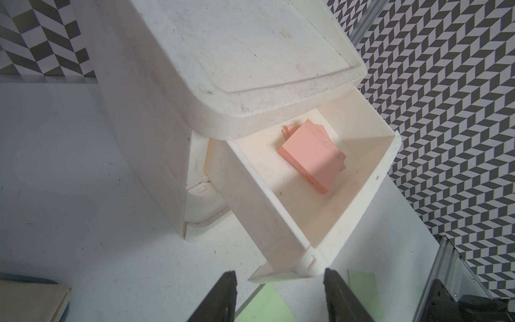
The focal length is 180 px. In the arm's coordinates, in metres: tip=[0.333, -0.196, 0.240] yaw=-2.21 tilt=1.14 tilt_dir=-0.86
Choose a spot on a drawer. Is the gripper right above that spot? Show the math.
Drawer: at (301, 237)
Spot straight below the gripper: (208, 298)
Gap right in the image ~ 0.019 m
Gap up in the image ~ 0.020 m
Image right, in the arm's axes = (cos(yaw), sin(yaw)) = (cos(-2.21), sin(-2.21)) = (-0.597, -0.803)
Image up, in the arm's axes = (-sin(yaw), cos(yaw)) = (0.803, -0.597)
Move = gap right * image right + gap up * image up = 0.019 * (-0.597, -0.803) + 0.020 * (0.803, -0.597) = (0.005, -0.027) m
Goal = tip + move = (0.333, -0.196) + (0.005, -0.027) = (0.338, -0.223) m
Distance to move = sqrt(0.005**2 + (-0.027)**2) = 0.027 m
Lined up (within 0.02 m)? 0.027 >= 0.02, so no
